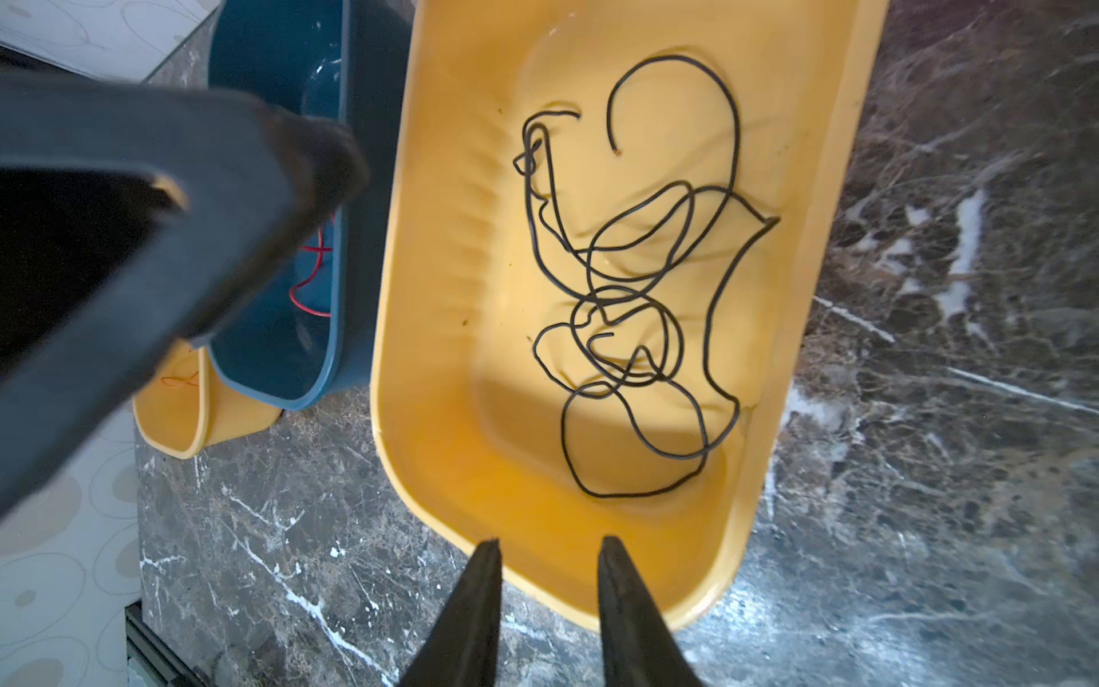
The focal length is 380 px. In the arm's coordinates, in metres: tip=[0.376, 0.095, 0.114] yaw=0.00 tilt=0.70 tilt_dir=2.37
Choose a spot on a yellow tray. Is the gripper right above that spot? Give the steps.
Yellow tray: at (428, 356)
Where the gripper would land: (653, 456)
Offset right in the picture: about -0.101 m
Offset up in the picture: about 0.043 m
Picture right, in the arm's axes = (cos(yaw), sin(yaw)) = (cos(0.00), sin(0.00)) = (1.000, 0.000)
Picture up, in the arm's axes = (-sin(yaw), cos(yaw)) = (0.000, 1.000)
Move = offset right * picture right + offset up * picture up = -0.101 * (1.000, 0.000) + 0.043 * (0.000, 1.000) = (-0.101, 0.043) m
Target = tip + move = (0.376, 0.095) + (-0.101, 0.043) = (0.275, 0.138) m
Distance to move = sqrt((-0.101)^2 + 0.043^2) = 0.110 m
Lined up (within 0.02 m)? 0.110 >= 0.02, so no
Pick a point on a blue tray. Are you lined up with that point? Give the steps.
Blue tray: at (268, 78)
Where the gripper would land: (653, 456)
Offset right in the picture: about -0.275 m
Offset up in the picture: about 0.232 m
Picture right, in the arm's axes = (cos(yaw), sin(yaw)) = (cos(0.00), sin(0.00)) = (1.000, 0.000)
Picture up, in the arm's axes = (-sin(yaw), cos(yaw)) = (0.000, 1.000)
Move = offset right * picture right + offset up * picture up = -0.275 * (1.000, 0.000) + 0.232 * (0.000, 1.000) = (-0.275, 0.232) m
Target = tip + move = (0.376, 0.095) + (-0.275, 0.232) = (0.101, 0.327) m
Distance to move = sqrt((-0.275)^2 + 0.232^2) = 0.360 m
Lined up (within 0.02 m)? 0.360 >= 0.02, so no
